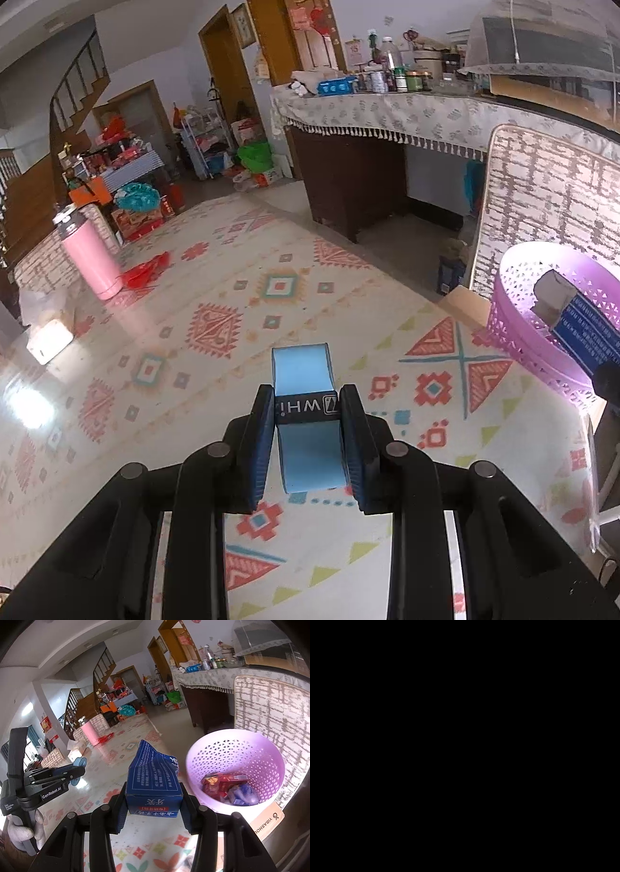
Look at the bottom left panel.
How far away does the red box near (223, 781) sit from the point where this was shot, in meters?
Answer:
0.28 meters.
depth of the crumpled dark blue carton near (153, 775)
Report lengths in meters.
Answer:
0.11 meters.
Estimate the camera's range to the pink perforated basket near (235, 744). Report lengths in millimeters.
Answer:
261 millimeters.
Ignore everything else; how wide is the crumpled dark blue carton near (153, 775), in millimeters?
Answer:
45 millimeters.
